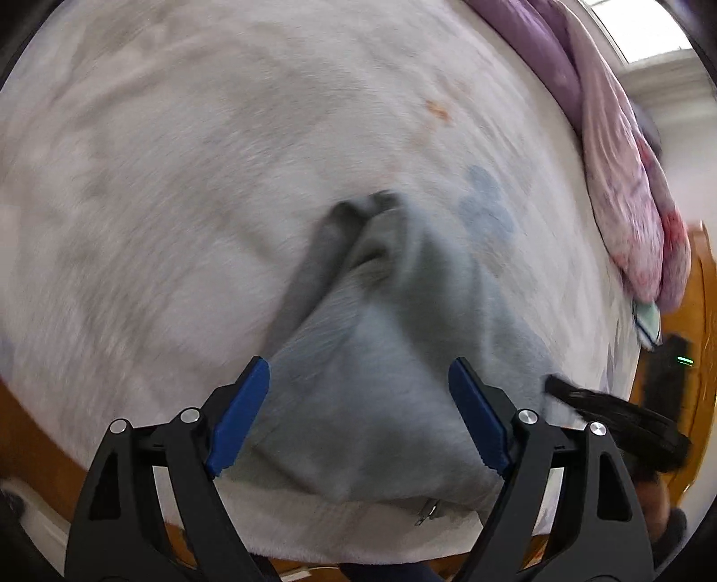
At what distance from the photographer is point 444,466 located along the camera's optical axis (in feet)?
0.579

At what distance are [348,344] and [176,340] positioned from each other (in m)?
0.114

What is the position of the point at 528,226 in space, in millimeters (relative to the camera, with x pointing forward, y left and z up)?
(287, -212, 78)

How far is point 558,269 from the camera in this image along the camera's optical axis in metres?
0.322

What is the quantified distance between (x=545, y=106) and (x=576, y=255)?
30.3cm

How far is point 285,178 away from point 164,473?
0.247 meters

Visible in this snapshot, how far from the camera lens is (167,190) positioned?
0.147 m

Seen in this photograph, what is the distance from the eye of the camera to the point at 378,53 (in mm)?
206

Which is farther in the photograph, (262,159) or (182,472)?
(262,159)

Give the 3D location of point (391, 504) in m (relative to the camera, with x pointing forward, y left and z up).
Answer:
(0.211, -0.034, -0.216)

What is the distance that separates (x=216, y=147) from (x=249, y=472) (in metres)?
0.240

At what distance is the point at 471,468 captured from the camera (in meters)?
0.177

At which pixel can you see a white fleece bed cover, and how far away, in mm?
[179,178], 150 mm

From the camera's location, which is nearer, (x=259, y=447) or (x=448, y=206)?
(x=259, y=447)

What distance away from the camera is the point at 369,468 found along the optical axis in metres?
0.171

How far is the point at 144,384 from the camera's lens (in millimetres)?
138

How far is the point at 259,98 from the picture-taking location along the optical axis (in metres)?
0.167

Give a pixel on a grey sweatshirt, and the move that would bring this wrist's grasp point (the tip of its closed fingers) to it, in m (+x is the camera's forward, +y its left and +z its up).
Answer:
[381,384], offset (0.037, -0.016, -0.026)

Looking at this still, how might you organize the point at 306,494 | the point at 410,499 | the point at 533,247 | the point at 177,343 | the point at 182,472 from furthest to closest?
the point at 533,247 > the point at 410,499 > the point at 306,494 > the point at 177,343 > the point at 182,472
